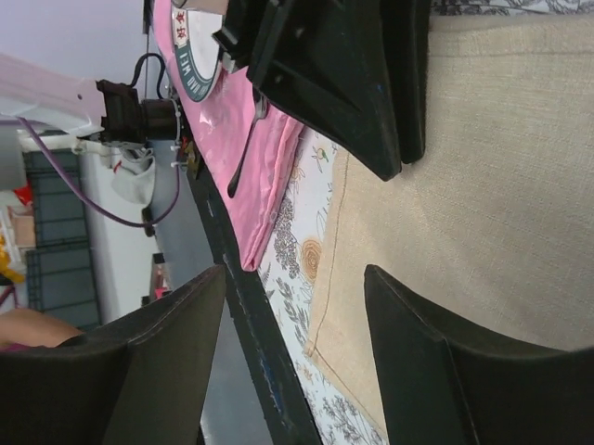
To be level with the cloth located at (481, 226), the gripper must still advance 2.6 centimetres.
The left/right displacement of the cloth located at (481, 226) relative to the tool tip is 8.5 centimetres to the right.
